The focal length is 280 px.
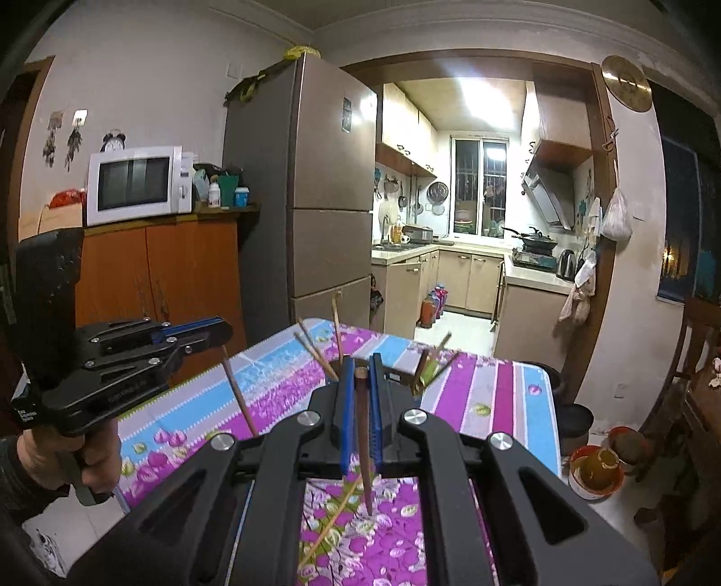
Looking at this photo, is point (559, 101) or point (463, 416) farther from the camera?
point (559, 101)

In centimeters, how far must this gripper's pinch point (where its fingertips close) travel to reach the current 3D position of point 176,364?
11.1

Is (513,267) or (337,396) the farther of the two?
(513,267)

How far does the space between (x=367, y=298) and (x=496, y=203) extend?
2.642 m

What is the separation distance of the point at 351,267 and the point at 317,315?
0.998ft

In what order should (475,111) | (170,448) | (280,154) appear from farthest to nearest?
(475,111) > (280,154) > (170,448)

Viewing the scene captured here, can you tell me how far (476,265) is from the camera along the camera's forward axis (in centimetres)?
291.5

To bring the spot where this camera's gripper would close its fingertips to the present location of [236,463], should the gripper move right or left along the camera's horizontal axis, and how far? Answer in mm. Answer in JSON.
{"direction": "left", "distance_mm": 36}

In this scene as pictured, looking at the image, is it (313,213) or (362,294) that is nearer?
(313,213)

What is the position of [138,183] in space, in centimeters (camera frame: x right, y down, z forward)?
(-72.4, -37.2, 61.9)

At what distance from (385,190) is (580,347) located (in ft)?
7.882

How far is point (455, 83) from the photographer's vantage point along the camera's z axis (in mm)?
1724

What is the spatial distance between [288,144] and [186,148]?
60.7cm

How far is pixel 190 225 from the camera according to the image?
33.38 inches

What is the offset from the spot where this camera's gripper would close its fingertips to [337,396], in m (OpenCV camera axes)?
(-0.009, -0.003, -0.039)

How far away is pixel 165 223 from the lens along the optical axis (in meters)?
0.754

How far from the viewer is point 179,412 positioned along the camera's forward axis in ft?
1.416

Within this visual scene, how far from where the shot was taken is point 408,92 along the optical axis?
203.4 cm

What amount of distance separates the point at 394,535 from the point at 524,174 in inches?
116.97

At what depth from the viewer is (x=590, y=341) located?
42.71 inches

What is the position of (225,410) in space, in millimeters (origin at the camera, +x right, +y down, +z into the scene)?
(-266, 220, 464)

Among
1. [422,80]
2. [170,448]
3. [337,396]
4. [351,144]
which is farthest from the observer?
[422,80]

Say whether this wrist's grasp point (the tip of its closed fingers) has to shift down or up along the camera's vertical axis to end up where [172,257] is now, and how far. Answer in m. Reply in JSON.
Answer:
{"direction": "up", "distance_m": 0.183}

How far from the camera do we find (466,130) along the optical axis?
2915 millimetres

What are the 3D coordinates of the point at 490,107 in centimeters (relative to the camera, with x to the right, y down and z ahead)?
(128.7, -191.5, 205.5)

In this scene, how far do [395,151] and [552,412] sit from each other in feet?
7.353

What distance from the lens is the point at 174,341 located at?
0.143m
